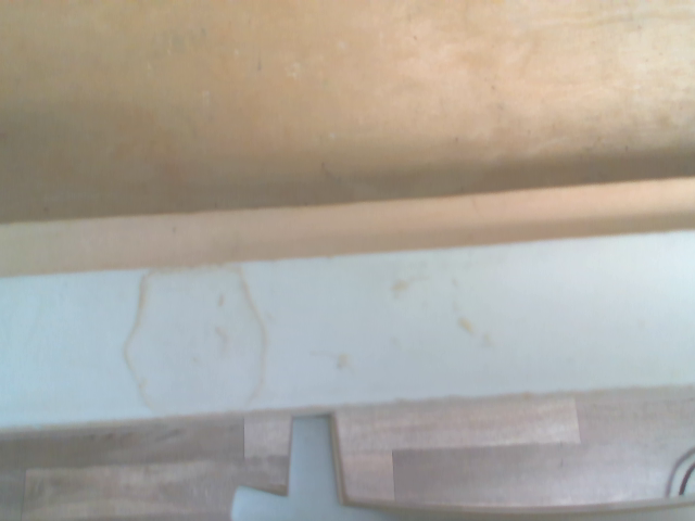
depth at the surface at <624, 401> (cm):
87.6
Euclidean the surface at <679, 467>–the surface at <544, 416> (cm):
17.7
the surface at <166, 475> depth (from camera) (cm):
87.8
